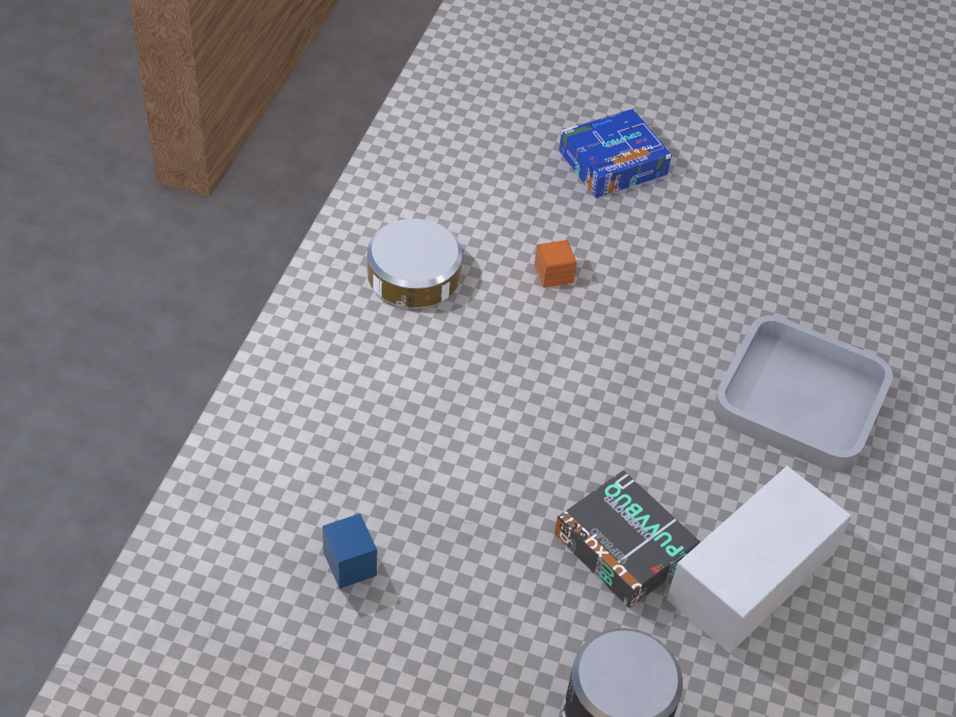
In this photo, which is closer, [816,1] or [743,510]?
[743,510]

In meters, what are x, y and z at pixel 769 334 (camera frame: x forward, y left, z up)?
(1.327, -0.261, 0.022)

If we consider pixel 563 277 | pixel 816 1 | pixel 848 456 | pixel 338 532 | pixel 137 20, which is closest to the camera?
pixel 338 532

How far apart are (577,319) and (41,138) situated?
1.460 meters

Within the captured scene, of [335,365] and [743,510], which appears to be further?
[335,365]

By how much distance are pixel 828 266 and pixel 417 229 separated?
0.386 meters

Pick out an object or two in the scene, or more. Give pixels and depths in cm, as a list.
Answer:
- block (350, 550): 111.7 cm
- cube (555, 263): 133.1 cm

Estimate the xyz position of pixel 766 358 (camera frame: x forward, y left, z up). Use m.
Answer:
(1.309, -0.254, 0.000)

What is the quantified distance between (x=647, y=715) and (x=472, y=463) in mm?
315

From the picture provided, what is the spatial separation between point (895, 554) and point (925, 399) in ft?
0.554

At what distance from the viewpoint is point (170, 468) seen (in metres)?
1.201

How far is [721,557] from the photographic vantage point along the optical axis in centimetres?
111.3

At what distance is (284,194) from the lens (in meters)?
2.439

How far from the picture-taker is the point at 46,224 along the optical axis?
7.760ft

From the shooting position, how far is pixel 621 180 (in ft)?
4.682

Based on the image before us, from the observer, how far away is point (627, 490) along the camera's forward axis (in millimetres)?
1181

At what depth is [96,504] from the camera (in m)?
2.036

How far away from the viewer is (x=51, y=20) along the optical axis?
2688mm
